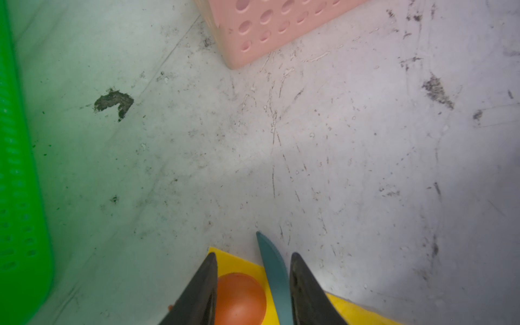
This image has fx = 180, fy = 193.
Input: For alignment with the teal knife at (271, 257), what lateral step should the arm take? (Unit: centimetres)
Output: right by 1.2
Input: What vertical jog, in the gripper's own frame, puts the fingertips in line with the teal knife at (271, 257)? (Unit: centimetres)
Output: down by 2.4
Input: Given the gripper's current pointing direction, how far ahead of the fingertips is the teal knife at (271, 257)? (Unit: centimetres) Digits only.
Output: 2.2
